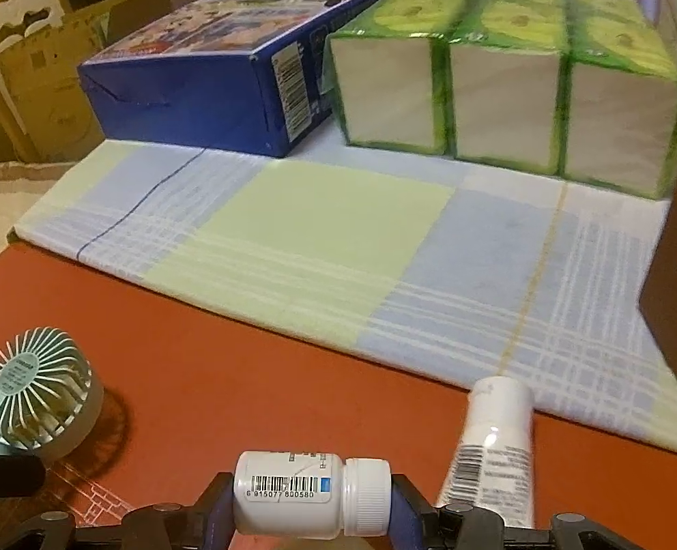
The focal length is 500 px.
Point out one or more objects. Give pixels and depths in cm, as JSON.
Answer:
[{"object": "white tube", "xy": [491, 458], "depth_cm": 17.8}, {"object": "blue box", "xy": [218, 76], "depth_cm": 36.5}, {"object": "small white pill bottle", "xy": [306, 496], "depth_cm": 11.7}, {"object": "checked cloth", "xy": [347, 247], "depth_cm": 30.6}]

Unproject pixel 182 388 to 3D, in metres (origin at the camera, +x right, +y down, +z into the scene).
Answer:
(-0.080, 0.057, 0.247)

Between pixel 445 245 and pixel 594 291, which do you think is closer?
pixel 594 291

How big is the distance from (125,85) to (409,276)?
323 mm

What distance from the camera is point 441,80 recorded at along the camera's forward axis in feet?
1.078

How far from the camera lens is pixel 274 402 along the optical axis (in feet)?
0.771

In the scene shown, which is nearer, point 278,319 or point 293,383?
point 293,383

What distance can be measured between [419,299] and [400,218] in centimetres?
7.3

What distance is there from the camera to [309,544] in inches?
6.19

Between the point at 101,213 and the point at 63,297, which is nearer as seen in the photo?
the point at 63,297

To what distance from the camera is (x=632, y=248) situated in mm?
280

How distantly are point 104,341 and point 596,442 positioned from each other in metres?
0.271

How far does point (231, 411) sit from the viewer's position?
0.768ft

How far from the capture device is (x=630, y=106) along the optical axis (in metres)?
0.280

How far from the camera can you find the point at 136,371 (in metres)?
0.259

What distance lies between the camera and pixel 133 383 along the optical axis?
25.4 cm

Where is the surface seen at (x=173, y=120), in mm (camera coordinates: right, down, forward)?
(-142, -141, 422)

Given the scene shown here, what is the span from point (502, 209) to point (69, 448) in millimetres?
282
